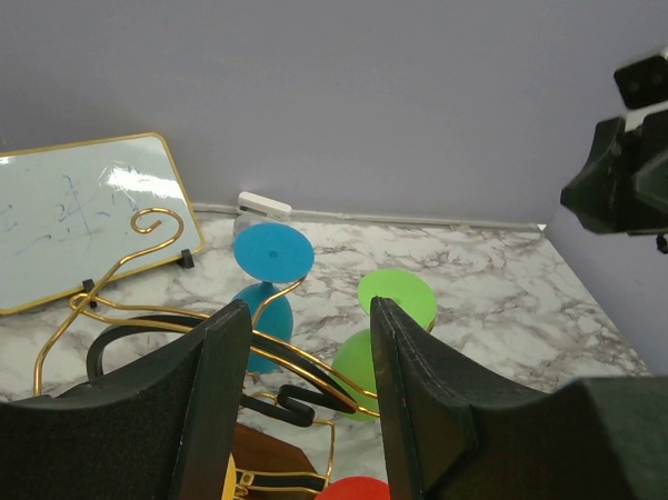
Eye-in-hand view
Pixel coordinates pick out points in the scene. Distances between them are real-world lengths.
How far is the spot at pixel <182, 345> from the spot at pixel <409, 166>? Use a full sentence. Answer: Going straight from the spot at pixel <182, 345> to the spot at pixel <409, 166> covers 0.826 meters.
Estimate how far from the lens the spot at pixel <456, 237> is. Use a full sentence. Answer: As far as I can tell, the spot at pixel <456, 237> is 0.966 meters from the camera.
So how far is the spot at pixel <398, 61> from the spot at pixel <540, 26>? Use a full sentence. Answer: The segment joining the spot at pixel <398, 61> and the spot at pixel <540, 26> has a length of 0.249 meters.
